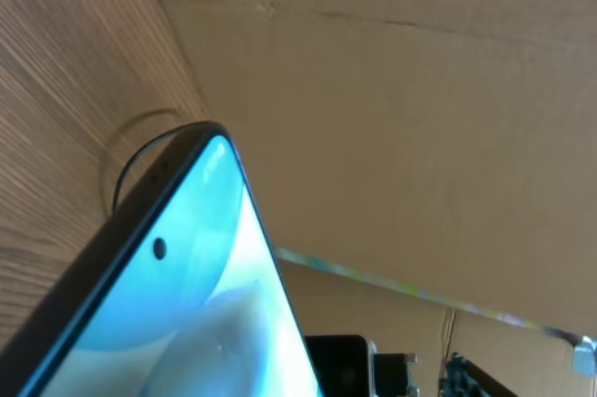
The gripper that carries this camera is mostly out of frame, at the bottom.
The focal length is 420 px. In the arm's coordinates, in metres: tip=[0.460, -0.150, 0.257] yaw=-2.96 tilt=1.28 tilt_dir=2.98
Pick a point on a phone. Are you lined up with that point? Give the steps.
Phone: pixel (150, 373)
Where the gripper would land if it went straight down: (262, 373)
Gap right in the image ≈ -0.021 m
Gap up in the image ≈ 0.032 m
Image right, in the arm's axes = (cos(yaw), sin(yaw)) = (cos(-2.96), sin(-2.96)) = (-0.984, -0.181)
Image up, in the arm's axes = (-sin(yaw), cos(yaw)) = (0.181, -0.984)
Move = gap right * image right + gap up * image up = -0.021 * (-0.984, -0.181) + 0.032 * (0.181, -0.984) = (0.026, -0.028) m
Goal = tip + move = (0.460, -0.150) + (0.026, -0.028) = (0.486, -0.178) m
Distance to move = sqrt(0.026^2 + (-0.028)^2) = 0.038 m
Lined up (within 0.02 m)? 0.038 >= 0.02, so no
